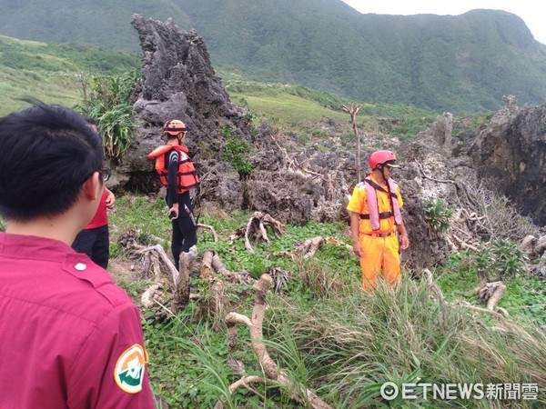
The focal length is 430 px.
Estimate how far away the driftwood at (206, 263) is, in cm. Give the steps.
Endpoints: (207, 249), (206, 279)
Real span ≈ 34.5 cm
Apparent span = sqrt((207 - 206)^2 + (279 - 249)^2) = 30 px
Depth = focal length * real span / apparent span = 430 * 34.5 / 30 = 494.5 cm
